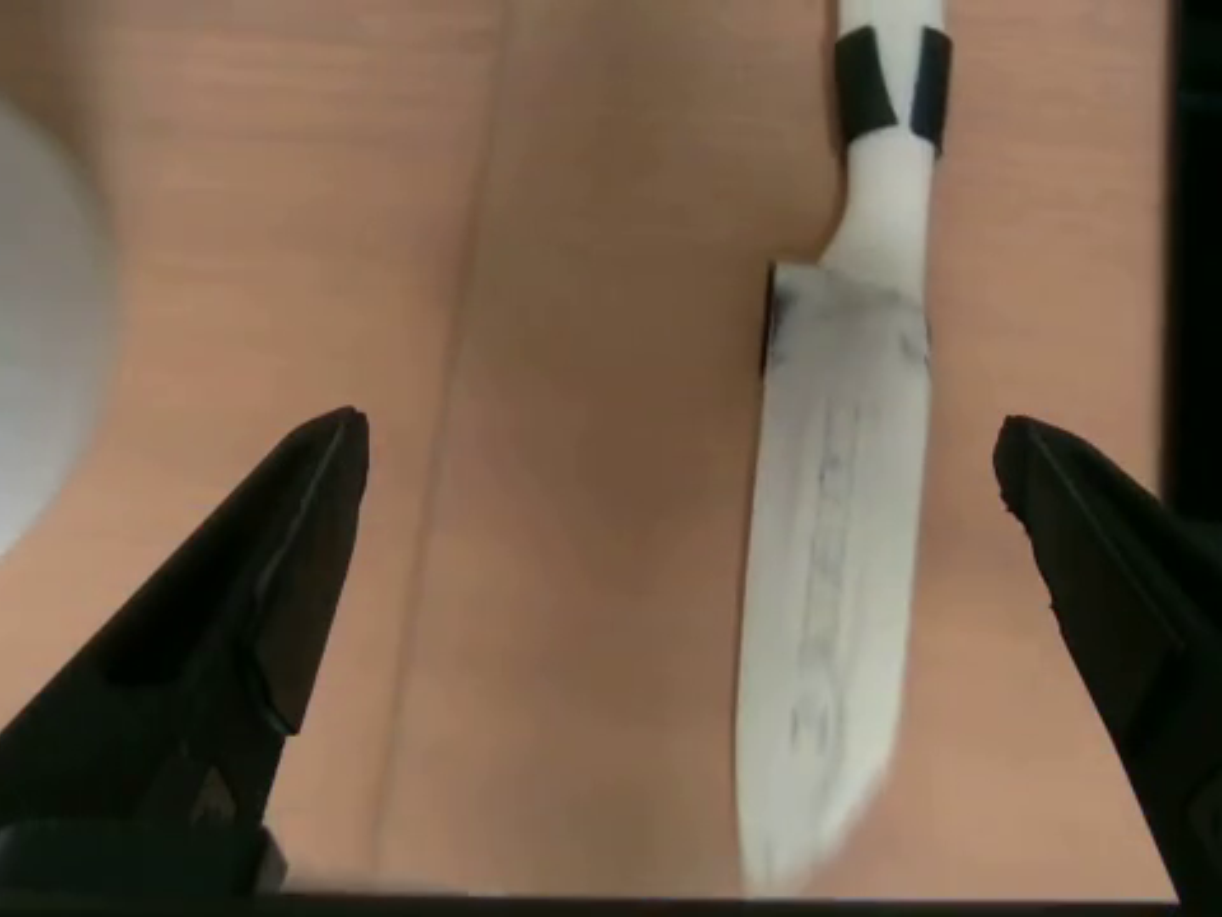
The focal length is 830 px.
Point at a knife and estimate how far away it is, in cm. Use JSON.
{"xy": [836, 587], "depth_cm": 21.6}
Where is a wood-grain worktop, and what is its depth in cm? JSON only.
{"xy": [584, 255], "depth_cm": 25.3}
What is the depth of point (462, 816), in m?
0.221
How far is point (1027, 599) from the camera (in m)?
0.227
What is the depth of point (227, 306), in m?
0.252
